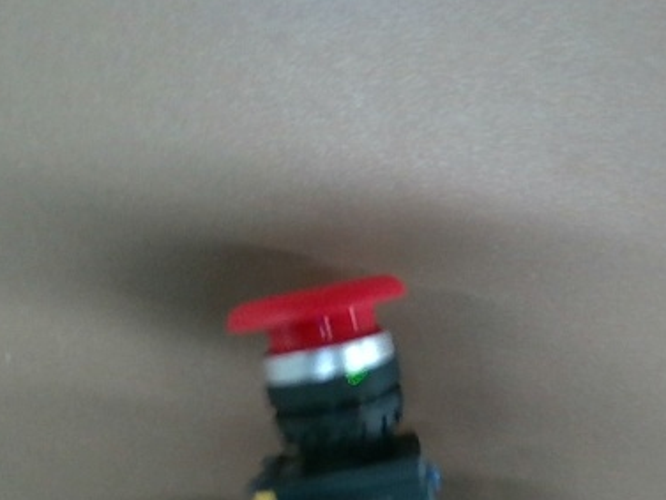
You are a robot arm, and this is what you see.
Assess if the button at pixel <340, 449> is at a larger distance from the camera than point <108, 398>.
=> nope
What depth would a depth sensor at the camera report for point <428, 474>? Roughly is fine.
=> 14 cm
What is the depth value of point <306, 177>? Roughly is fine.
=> 16 cm
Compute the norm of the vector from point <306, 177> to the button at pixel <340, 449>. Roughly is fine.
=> 6 cm
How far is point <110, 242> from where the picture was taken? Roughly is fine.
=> 17 cm
